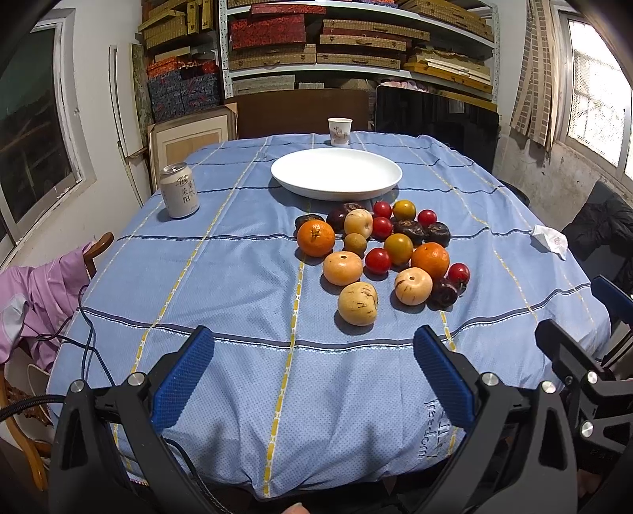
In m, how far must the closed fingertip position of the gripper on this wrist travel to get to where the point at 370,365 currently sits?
0.10

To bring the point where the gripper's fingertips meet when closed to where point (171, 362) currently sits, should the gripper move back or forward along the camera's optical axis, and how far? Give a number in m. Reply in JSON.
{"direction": "back", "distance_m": 0.056}

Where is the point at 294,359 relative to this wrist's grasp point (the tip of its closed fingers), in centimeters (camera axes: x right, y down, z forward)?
(-1.5, 5.2, 6.9)

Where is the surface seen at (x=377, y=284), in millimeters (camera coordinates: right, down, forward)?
(74, 27, 270)

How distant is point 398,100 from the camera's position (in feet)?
3.87

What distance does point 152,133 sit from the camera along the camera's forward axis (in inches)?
47.75

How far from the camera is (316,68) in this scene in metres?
1.15

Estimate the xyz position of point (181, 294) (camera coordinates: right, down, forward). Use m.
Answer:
(-0.157, 0.040, 0.259)

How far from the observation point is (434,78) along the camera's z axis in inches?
44.55

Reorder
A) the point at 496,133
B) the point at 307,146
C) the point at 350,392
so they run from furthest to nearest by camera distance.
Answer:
the point at 496,133, the point at 307,146, the point at 350,392

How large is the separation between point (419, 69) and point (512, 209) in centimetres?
130.8

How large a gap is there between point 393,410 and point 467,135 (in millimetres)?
1819

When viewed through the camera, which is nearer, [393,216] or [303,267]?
[303,267]

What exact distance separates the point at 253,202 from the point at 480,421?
431mm

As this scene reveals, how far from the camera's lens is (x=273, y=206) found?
40.4 centimetres

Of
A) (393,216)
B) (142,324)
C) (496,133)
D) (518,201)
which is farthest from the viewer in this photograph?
(496,133)

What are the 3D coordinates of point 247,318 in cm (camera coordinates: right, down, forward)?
(-6.6, 5.9, 23.6)

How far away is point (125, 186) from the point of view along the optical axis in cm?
115.9

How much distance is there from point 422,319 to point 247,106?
1.53 m

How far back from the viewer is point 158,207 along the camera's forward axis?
1.388 feet

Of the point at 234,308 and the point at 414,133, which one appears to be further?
the point at 414,133

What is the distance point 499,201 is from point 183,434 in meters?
0.66

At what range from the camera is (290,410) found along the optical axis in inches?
6.41

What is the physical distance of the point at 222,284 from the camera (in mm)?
272

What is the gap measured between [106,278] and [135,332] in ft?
0.46

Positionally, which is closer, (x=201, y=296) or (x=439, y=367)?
(x=439, y=367)

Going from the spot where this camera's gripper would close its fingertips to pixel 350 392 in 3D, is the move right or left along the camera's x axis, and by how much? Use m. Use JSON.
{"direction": "right", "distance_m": 0.031}
